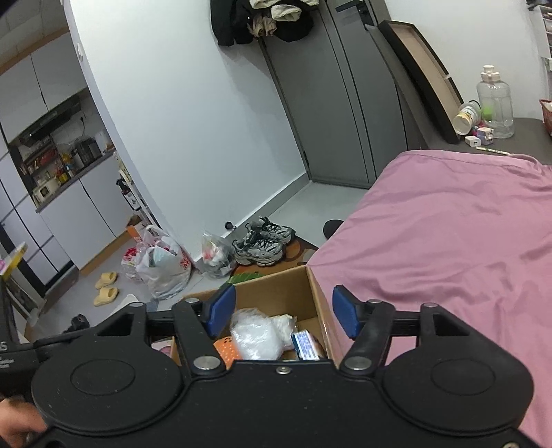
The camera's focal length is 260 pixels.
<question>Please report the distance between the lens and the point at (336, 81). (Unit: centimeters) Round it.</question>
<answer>Roughly 112 centimeters.</answer>
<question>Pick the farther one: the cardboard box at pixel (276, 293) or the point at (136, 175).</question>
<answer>The point at (136, 175).</answer>
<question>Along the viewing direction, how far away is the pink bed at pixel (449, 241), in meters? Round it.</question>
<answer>Roughly 0.32 meters.</answer>
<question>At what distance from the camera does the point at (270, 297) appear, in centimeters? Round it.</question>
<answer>Roughly 28 centimeters.</answer>
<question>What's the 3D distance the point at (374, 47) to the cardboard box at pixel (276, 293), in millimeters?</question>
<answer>Roughly 1108 millimeters.</answer>
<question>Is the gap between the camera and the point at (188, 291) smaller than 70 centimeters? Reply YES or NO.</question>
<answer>NO.</answer>
